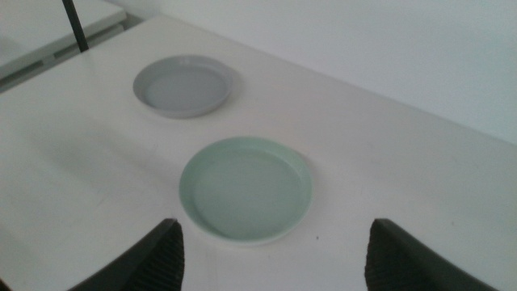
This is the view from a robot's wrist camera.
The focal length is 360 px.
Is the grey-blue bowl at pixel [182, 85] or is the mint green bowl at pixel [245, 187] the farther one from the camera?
the grey-blue bowl
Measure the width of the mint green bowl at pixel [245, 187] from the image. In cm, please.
18.5 cm
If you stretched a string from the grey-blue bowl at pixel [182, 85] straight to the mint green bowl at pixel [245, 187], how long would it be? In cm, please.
28.7 cm
